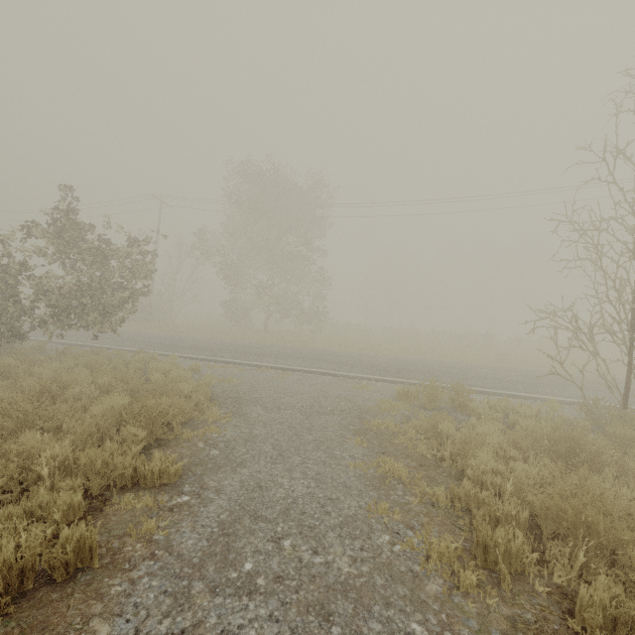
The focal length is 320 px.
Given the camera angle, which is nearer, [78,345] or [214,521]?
[214,521]

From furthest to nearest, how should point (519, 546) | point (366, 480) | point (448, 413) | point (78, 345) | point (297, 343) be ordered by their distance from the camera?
1. point (297, 343)
2. point (78, 345)
3. point (448, 413)
4. point (366, 480)
5. point (519, 546)

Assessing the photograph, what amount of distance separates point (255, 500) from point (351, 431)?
3112 mm

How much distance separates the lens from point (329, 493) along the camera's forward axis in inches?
172

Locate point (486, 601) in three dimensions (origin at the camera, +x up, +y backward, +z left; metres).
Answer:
(-2.52, -2.81, -1.50)

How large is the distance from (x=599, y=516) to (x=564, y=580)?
0.71m

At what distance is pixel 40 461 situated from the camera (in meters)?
4.01

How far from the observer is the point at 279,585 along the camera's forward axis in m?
2.85

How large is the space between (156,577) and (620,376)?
22508 millimetres

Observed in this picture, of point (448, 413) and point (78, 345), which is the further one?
point (78, 345)

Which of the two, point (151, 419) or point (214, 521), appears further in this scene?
point (151, 419)

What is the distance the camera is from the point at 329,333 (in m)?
32.4

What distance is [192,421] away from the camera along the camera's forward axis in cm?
676

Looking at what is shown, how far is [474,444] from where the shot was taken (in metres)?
5.39

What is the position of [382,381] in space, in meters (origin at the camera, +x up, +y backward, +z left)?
(-2.22, -11.01, -2.25)

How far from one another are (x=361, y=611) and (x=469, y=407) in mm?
6288

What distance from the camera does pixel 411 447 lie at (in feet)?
19.4

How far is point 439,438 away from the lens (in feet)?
21.0

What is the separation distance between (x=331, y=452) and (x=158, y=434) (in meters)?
3.07

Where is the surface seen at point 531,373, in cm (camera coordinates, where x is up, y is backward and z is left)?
(-244, -1382, -931)

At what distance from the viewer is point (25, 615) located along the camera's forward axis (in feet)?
7.98

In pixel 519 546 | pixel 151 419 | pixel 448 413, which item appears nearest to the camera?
pixel 519 546
